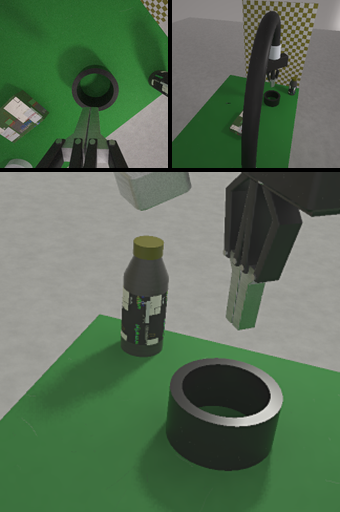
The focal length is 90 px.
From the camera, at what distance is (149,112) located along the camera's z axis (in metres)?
1.041

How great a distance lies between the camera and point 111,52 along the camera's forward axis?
0.203m

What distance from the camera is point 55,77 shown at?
0.786 feet

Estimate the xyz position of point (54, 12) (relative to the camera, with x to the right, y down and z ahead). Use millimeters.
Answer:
(-57, -144, 192)

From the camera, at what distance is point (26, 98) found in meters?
0.254

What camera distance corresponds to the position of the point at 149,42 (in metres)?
0.185

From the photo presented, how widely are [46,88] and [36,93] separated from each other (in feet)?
0.110

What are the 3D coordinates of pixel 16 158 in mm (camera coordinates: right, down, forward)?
(-238, 266, 363)

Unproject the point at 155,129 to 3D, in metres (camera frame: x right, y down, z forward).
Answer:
(0.956, 0.605, 1.114)

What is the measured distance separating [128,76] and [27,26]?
0.814 feet

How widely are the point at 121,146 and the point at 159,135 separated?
0.530 metres

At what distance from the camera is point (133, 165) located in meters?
1.383

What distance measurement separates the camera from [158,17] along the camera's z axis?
22.52 inches

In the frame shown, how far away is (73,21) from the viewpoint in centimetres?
19.3

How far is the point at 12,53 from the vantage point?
9.17 inches

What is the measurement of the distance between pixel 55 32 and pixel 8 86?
0.186 metres
